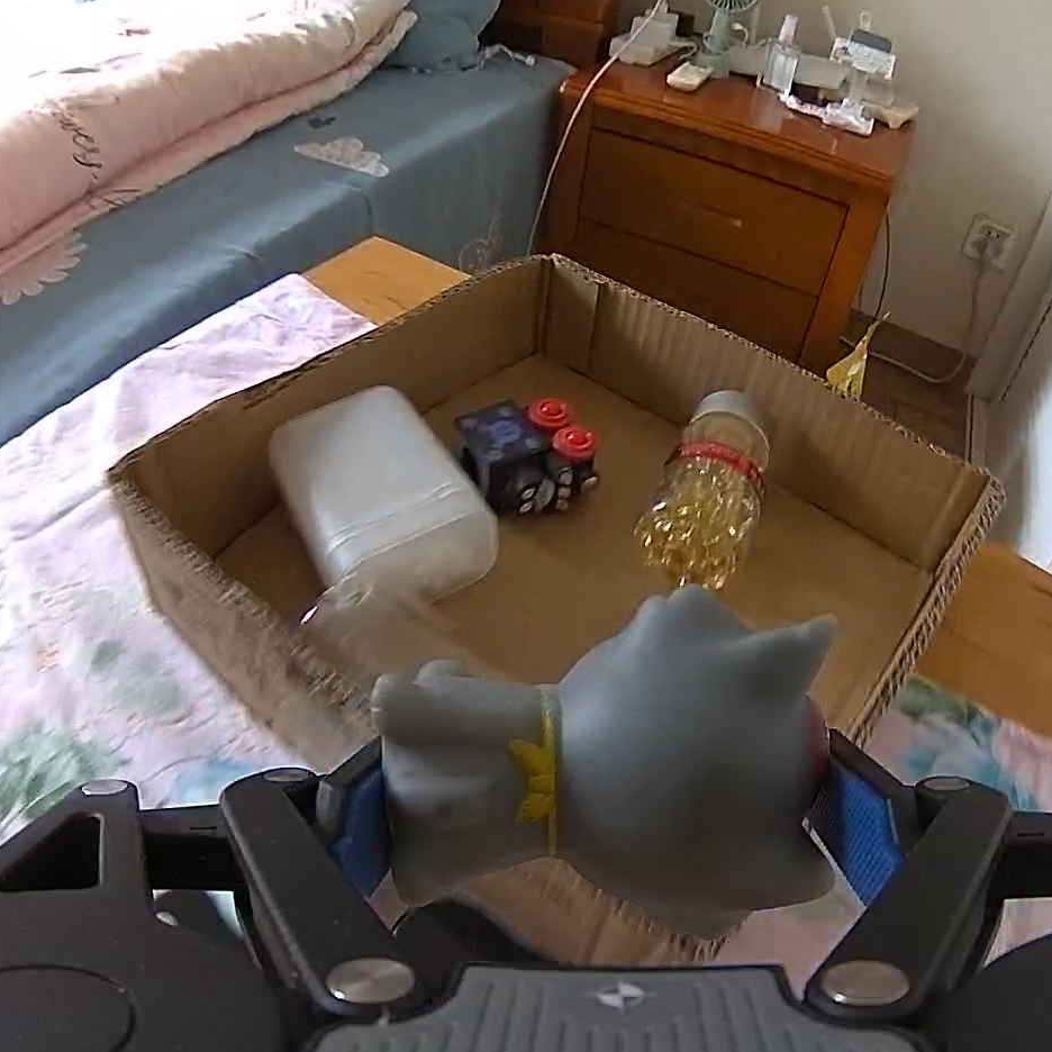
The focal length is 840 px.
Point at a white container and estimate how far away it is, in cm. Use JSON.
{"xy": [380, 481], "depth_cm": 29.4}
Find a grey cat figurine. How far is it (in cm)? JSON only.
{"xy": [649, 764], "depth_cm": 11.1}
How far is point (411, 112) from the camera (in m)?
0.926
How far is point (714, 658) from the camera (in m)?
0.116
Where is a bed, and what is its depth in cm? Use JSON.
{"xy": [85, 146], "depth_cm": 63.6}
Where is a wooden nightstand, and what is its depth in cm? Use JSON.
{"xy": [740, 189], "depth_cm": 103.9}
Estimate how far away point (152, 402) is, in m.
0.392
